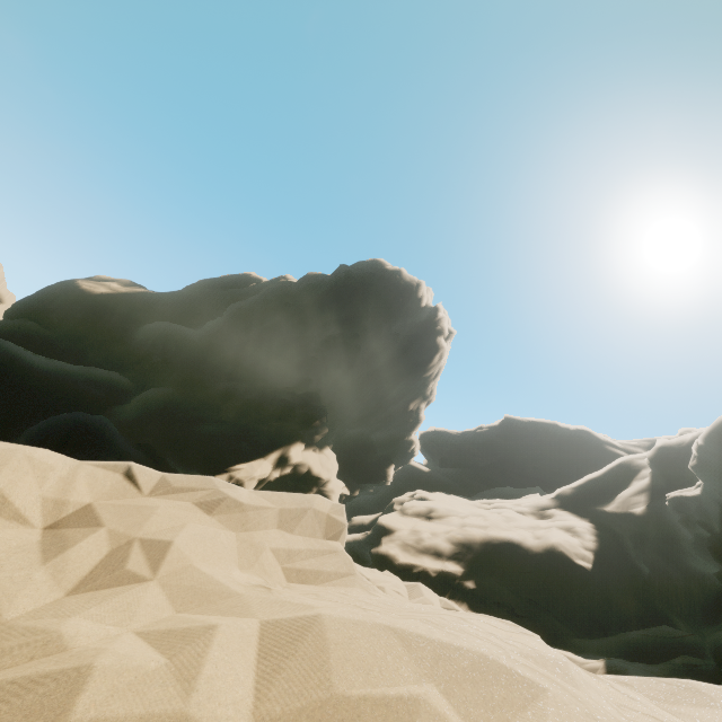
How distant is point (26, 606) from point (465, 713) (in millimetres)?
2217

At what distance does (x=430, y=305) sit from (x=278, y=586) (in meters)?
37.8

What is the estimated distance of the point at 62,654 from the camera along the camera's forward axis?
1.52 metres

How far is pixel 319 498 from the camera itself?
424cm

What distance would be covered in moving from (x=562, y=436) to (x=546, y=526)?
100 ft

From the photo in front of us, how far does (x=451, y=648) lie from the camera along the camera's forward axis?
1788 mm

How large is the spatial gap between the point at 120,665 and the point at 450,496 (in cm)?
3743

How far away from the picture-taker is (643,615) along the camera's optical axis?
18.9m

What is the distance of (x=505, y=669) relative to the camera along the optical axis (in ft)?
5.59

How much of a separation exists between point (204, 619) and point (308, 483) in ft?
76.1

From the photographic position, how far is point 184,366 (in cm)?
2641

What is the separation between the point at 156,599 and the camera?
2.07 meters

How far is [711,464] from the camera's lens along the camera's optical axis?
962cm

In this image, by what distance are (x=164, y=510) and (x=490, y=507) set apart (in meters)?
33.2

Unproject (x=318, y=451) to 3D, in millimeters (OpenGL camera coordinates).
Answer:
(-3078, -6607, -26266)

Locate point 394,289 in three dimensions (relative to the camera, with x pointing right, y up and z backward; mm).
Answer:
(3008, 6474, -32625)

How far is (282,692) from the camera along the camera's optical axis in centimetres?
142

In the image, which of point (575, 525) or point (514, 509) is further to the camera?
point (514, 509)

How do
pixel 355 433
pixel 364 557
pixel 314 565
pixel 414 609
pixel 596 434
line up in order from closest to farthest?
pixel 414 609, pixel 314 565, pixel 364 557, pixel 355 433, pixel 596 434

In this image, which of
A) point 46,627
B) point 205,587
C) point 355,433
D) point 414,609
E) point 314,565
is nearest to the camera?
point 46,627

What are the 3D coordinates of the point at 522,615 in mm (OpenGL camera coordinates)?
(8289, -13026, -18484)

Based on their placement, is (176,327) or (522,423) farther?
(522,423)
